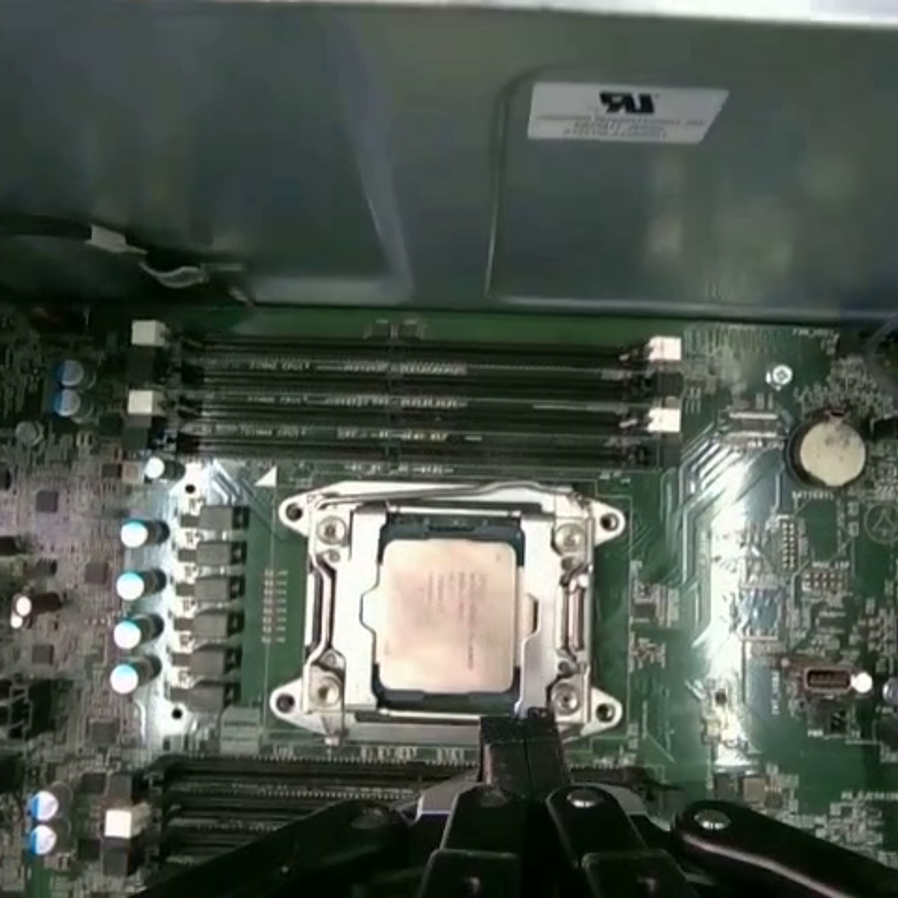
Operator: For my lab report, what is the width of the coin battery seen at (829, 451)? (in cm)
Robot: ~2.4 cm
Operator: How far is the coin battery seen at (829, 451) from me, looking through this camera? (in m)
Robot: ~0.221 m
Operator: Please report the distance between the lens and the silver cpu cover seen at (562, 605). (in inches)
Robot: ~8.5 in
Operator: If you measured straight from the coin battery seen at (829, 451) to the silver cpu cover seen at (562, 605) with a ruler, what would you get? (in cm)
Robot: ~9.2 cm
